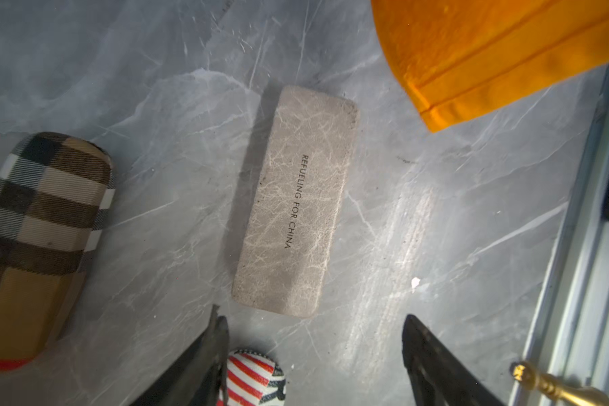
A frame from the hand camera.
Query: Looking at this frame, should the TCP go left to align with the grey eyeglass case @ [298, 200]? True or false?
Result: True
